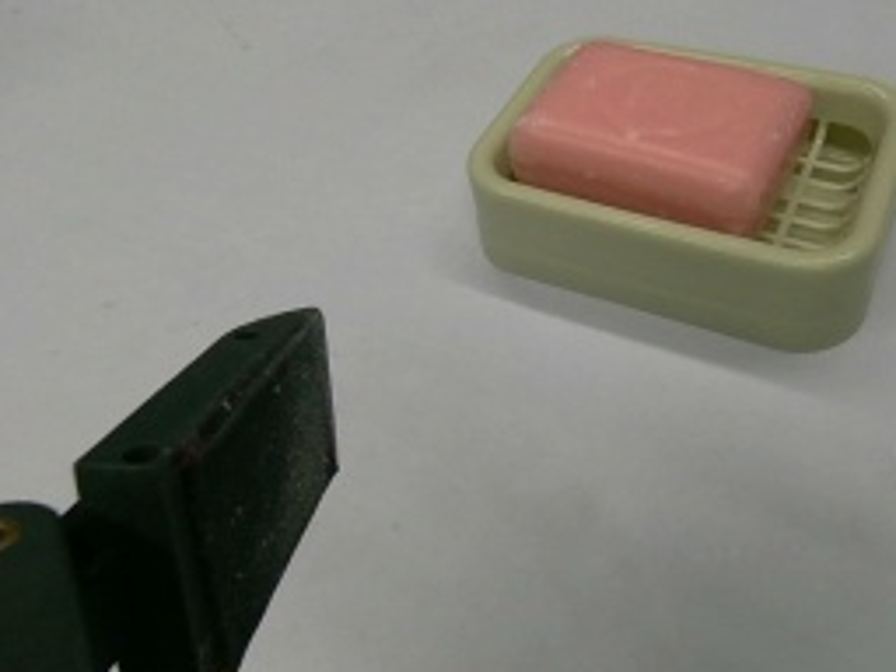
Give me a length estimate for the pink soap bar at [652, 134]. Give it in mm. 76
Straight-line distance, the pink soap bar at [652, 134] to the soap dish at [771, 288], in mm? 54
